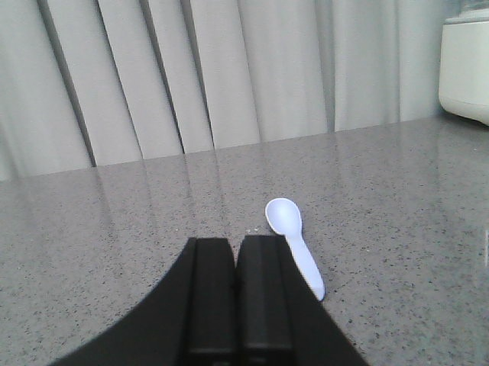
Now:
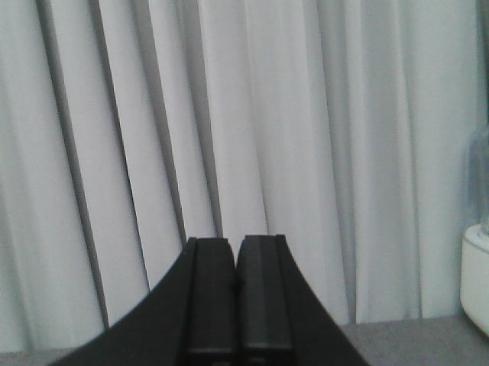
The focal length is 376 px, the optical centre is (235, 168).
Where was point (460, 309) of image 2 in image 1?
[439, 107]
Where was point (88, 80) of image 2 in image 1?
out of view
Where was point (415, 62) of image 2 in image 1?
out of view
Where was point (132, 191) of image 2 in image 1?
out of view
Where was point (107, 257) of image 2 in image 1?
[81, 76]
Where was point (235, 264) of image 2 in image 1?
on the gripper
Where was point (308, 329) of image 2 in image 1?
on the gripper
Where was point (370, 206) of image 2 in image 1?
[348, 2]
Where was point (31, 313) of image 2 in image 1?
[14, 145]
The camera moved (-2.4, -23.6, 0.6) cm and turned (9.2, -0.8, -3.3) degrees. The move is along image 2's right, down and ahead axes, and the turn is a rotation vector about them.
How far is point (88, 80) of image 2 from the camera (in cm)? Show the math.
In image 1: out of view, so can't triangulate
Depth ≈ 65.2 cm
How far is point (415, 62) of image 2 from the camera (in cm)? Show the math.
In image 1: out of view, so can't triangulate
Depth ≈ 65.8 cm
